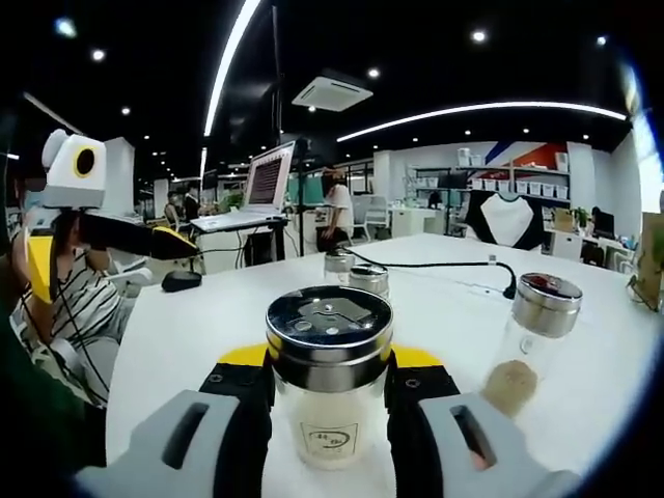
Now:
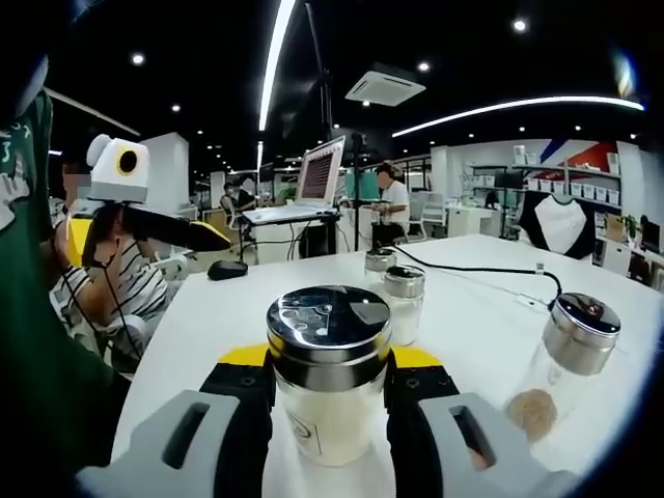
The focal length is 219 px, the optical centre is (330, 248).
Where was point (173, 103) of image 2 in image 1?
[124, 105]
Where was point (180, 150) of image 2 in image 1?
[126, 156]
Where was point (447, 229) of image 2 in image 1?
[391, 230]
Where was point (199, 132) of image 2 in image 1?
[146, 137]
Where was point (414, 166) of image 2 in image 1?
[356, 170]
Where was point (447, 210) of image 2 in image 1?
[391, 212]
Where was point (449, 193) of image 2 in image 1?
[392, 195]
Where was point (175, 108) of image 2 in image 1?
[125, 111]
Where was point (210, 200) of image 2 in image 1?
[153, 209]
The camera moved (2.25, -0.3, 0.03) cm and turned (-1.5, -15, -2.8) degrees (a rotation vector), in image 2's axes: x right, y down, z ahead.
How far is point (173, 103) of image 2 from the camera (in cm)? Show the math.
In image 1: (124, 105)
Lens distortion: too large to triangulate
Estimated depth ≈ 214.4 cm
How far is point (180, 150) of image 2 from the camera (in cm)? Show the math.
In image 1: (126, 156)
Lens distortion: too large to triangulate
Estimated depth ≈ 314.7 cm
